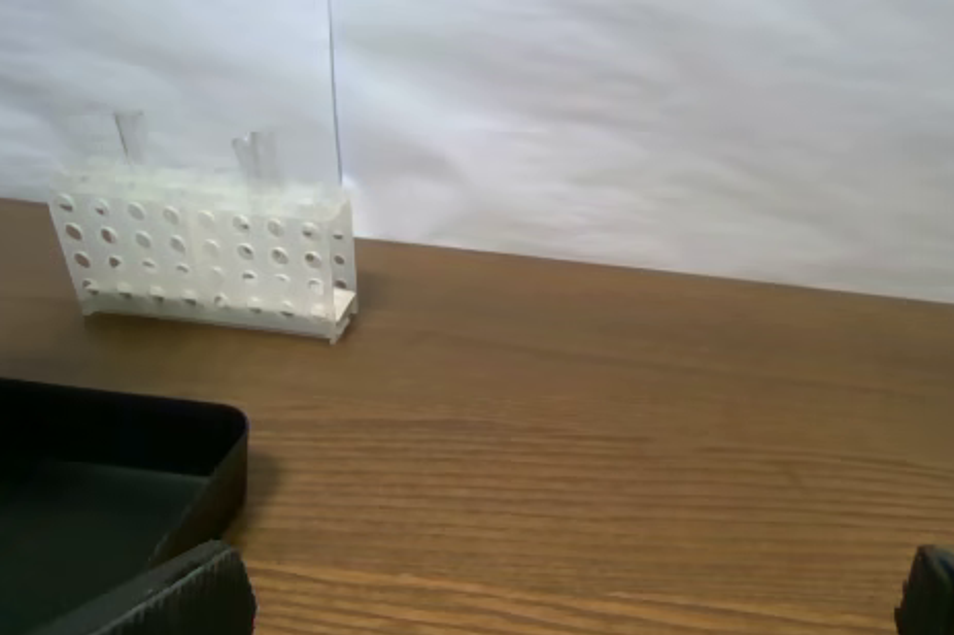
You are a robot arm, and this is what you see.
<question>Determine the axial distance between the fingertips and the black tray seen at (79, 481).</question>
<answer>Around 19.0 centimeters.</answer>
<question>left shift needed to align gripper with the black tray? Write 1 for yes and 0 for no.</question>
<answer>1</answer>
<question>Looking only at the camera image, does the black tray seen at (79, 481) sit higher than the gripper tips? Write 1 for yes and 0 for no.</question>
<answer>1.</answer>
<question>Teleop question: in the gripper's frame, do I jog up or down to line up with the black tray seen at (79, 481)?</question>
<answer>Down.</answer>
